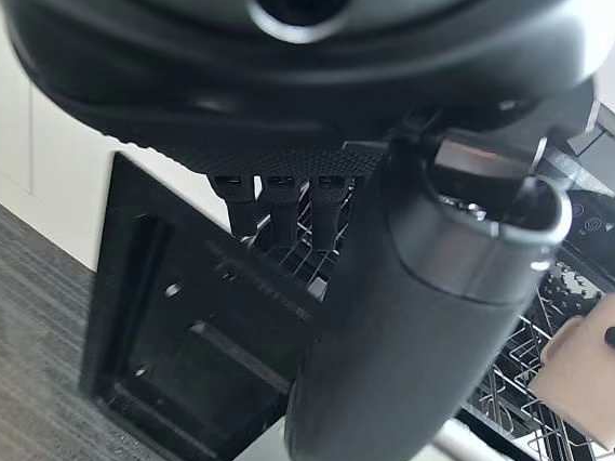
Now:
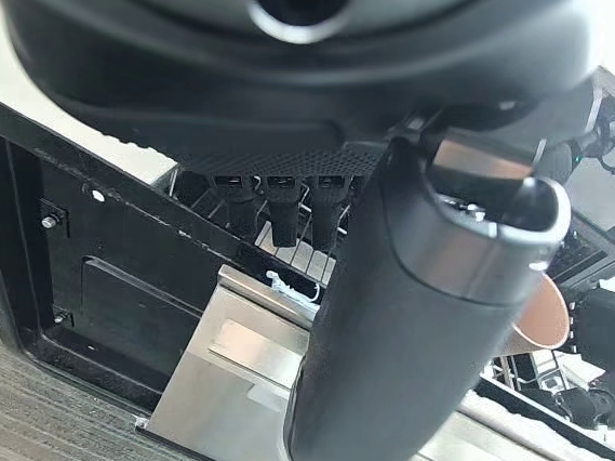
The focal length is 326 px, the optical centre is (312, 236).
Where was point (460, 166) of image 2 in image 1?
on the gripper
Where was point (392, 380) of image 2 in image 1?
on the gripper
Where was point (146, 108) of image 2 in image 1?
on the gripper
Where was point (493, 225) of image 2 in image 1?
on the gripper
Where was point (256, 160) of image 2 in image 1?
on the gripper
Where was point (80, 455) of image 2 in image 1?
out of view
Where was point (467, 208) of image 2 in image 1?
on the gripper
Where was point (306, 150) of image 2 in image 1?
on the gripper
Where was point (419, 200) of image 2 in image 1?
on the gripper
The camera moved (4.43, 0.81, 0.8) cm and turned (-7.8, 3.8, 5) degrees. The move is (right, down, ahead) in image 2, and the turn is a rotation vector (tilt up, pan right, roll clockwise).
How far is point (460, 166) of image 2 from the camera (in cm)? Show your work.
Same point in image 1: it moves with the camera, so can't triangulate
Depth ~ 5.1 cm
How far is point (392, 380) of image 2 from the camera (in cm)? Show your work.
Same point in image 1: it moves with the camera, so can't triangulate
Depth ~ 6.6 cm
